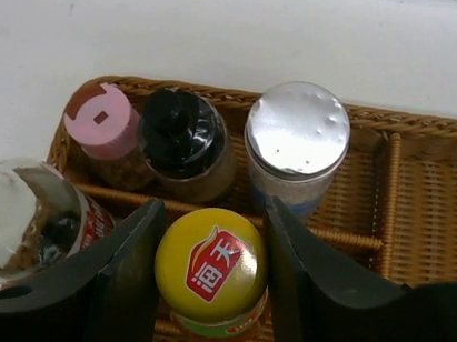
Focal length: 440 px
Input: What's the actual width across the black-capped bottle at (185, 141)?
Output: About 2.5 inches
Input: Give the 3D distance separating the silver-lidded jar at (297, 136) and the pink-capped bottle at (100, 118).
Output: About 5.5 inches
